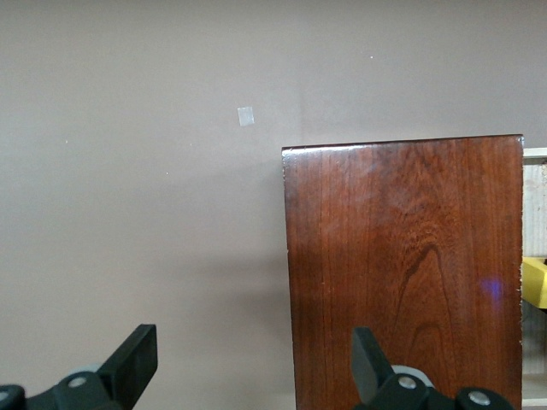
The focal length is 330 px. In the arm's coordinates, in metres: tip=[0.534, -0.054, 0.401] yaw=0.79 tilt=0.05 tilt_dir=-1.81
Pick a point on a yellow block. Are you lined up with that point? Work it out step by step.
Yellow block: pixel (534, 269)
Going straight down, the gripper lands at: (279, 218)
Offset right in the picture: about 0.308 m
Offset up in the picture: about -0.041 m
Picture right, in the arm's axes = (cos(yaw), sin(yaw)) = (cos(0.79), sin(0.79)) = (0.704, 0.710)
Picture up, in the arm's axes = (-sin(yaw), cos(yaw)) = (-0.710, 0.704)
Move = offset right * picture right + offset up * picture up = 0.308 * (0.704, 0.710) + (-0.041) * (-0.710, 0.704) = (0.246, 0.190) m
New position = tip + move = (0.534, -0.054) + (0.246, 0.190) = (0.780, 0.136) m
Distance to move = sqrt(0.246^2 + 0.190^2) = 0.311 m
Lined up (within 0.02 m)? 0.311 >= 0.02, so no
